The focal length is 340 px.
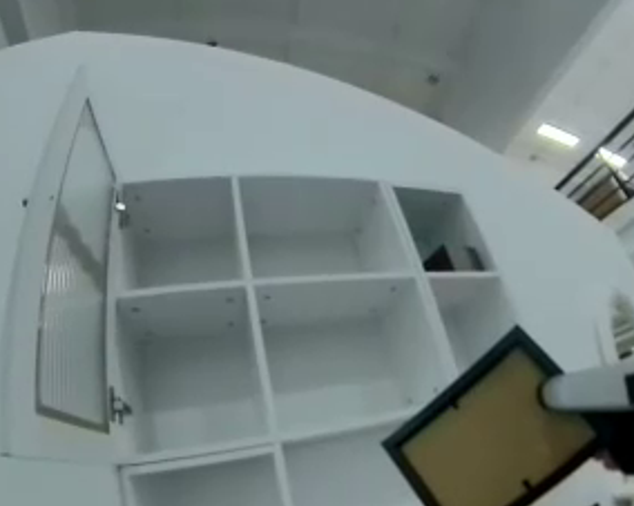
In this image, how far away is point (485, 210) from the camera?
1.474 meters

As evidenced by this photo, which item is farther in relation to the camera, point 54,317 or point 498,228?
point 498,228

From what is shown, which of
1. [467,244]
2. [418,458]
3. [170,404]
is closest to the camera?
[418,458]

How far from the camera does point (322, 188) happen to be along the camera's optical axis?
94.8 centimetres

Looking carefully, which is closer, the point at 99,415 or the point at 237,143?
the point at 99,415

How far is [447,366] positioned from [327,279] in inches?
12.96

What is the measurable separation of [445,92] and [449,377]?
498.8cm

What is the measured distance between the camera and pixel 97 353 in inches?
18.13

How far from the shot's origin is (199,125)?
1.304 meters

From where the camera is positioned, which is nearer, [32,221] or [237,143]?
[32,221]

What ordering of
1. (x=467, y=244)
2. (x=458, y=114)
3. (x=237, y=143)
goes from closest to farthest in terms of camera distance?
1. (x=467, y=244)
2. (x=237, y=143)
3. (x=458, y=114)

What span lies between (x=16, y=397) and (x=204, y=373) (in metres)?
0.569

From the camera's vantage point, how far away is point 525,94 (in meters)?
4.141

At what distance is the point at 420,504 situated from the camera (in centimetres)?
70.5

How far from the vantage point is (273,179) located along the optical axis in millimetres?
889

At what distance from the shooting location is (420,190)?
3.297ft

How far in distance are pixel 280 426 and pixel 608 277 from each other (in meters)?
1.899

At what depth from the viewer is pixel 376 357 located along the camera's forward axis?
2.996 feet

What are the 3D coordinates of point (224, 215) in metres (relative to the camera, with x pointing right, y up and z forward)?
(-0.252, 0.111, 0.940)

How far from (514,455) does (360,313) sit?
2.383 feet

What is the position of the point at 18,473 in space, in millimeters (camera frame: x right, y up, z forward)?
(-648, -417, 459)

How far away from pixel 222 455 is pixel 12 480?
51.1 centimetres

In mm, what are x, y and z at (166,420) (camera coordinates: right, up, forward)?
(-361, -377, 679)
